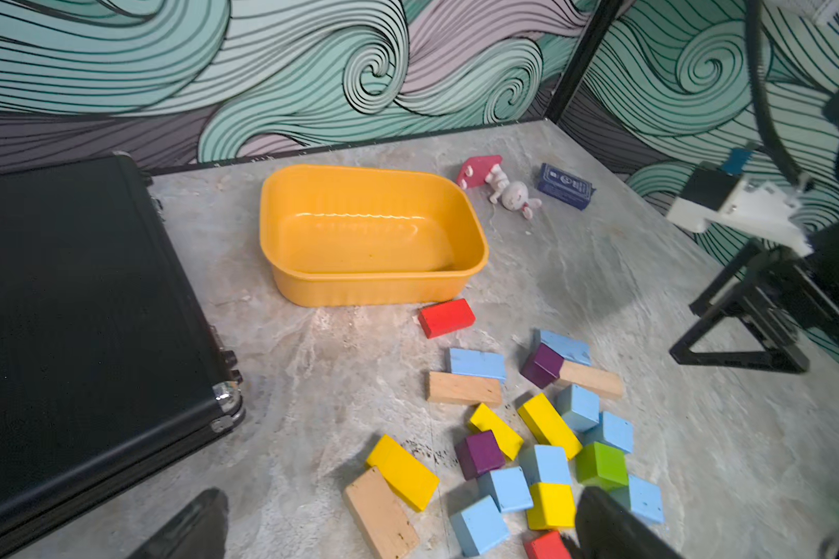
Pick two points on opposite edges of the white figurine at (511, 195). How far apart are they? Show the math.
Real size ≈ 8.7 cm
Edges: (486, 178), (531, 210)
Apparent size = √((531 − 486)² + (210 − 178)²) = 55 px
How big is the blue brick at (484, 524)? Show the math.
Real size ≈ 3.9 cm
Edges: (458, 540), (501, 515)
Apparent size = √((501 − 458)² + (540 − 515)²) = 50 px
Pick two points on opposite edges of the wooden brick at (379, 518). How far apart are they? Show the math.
Real size ≈ 3.3 cm
Edges: (359, 529), (401, 507)
Apparent size = √((401 − 359)² + (529 − 507)²) = 47 px
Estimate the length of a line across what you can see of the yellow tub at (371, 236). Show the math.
Real size ≈ 16.4 cm
Edges: (374, 169), (374, 303)
Apparent size = 303 − 169 = 134 px
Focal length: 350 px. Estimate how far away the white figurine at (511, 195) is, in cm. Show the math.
Distance from the camera = focal length × real size ÷ apparent size = 350 × 8.7 ÷ 55 = 55.4 cm
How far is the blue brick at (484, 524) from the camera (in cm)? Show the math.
Distance from the camera = focal length × real size ÷ apparent size = 350 × 3.9 ÷ 50 = 27.3 cm
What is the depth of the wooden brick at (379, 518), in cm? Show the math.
Distance from the camera = focal length × real size ÷ apparent size = 350 × 3.3 ÷ 47 = 24.6 cm
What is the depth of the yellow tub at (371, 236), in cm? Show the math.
Distance from the camera = focal length × real size ÷ apparent size = 350 × 16.4 ÷ 134 = 42.8 cm
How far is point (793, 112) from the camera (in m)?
0.540
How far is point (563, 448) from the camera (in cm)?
32.0
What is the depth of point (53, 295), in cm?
26.5
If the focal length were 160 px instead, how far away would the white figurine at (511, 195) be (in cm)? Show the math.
Distance from the camera = focal length × real size ÷ apparent size = 160 × 8.7 ÷ 55 = 25.3 cm
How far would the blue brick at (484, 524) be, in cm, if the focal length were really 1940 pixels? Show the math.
Distance from the camera = focal length × real size ÷ apparent size = 1940 × 3.9 ÷ 50 = 151.3 cm
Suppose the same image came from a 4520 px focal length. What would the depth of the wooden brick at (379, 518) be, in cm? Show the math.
Distance from the camera = focal length × real size ÷ apparent size = 4520 × 3.3 ÷ 47 = 317.4 cm
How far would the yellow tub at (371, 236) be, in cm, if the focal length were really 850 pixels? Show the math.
Distance from the camera = focal length × real size ÷ apparent size = 850 × 16.4 ÷ 134 = 104.0 cm
